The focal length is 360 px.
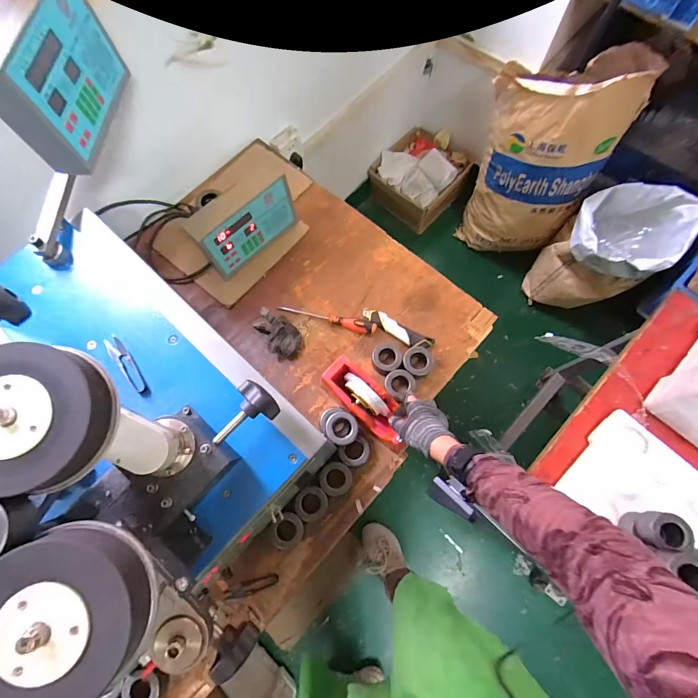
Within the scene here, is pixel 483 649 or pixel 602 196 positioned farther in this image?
pixel 602 196

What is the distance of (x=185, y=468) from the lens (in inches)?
17.78

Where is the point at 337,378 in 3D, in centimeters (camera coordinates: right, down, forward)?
(-2.3, 5.6, 67.6)

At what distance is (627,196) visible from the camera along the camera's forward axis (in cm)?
115.0

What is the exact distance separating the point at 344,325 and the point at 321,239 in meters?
0.231

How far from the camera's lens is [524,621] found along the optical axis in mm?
1118

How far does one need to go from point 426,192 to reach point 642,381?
1023 millimetres

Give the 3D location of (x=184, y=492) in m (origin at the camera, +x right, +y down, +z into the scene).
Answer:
(-0.209, 0.183, 0.453)

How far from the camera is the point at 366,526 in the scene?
1212mm

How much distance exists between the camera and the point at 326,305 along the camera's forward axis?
2.626 ft

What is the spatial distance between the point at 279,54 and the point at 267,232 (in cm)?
44.9

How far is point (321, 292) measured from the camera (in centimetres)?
82.0

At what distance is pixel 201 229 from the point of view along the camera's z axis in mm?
693

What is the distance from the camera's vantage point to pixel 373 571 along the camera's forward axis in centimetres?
112.4

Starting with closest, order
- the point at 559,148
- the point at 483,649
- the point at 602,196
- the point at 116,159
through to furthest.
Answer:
the point at 483,649 → the point at 116,159 → the point at 559,148 → the point at 602,196

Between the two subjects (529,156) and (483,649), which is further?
(529,156)

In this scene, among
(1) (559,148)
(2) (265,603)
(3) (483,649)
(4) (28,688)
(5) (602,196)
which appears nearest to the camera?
(4) (28,688)

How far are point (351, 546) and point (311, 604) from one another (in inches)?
8.44

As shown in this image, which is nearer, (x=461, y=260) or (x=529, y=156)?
(x=529, y=156)

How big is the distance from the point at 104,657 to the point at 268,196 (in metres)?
0.726

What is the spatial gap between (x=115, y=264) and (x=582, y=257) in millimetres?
1277

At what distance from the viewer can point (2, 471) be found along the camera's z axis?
0.301 m

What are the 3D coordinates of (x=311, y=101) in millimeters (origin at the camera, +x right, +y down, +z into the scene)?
(-106, -698, 1024)
